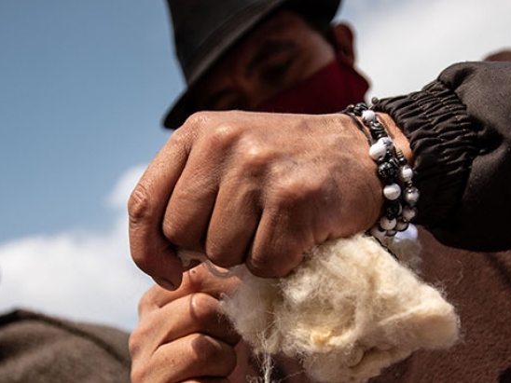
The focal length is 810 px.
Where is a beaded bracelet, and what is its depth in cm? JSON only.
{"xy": [388, 174], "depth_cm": 41.2}
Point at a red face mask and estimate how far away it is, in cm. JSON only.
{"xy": [321, 91], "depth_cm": 89.2}
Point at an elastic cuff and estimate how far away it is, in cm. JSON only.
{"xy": [435, 146], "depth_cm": 42.4}
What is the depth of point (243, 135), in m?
0.399
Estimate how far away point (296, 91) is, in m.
0.888
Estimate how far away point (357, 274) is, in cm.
39.0
